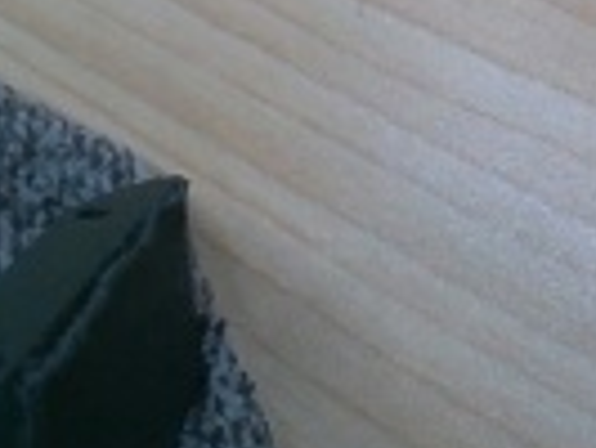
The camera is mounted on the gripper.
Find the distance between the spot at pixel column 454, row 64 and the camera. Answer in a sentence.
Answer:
The depth is 124 mm.
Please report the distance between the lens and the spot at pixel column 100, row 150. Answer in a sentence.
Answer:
The depth is 111 mm.
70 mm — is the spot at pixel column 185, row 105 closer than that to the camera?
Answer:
no
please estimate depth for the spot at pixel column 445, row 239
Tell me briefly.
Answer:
Around 113 mm.
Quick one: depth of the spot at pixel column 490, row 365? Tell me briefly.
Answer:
Maybe 106 mm.
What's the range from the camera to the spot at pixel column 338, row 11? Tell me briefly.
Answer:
Somewhere near 130 mm.
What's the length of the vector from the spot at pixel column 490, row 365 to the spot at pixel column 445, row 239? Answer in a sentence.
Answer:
The distance is about 16 mm.
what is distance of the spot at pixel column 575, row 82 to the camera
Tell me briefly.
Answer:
Estimated at 120 mm.
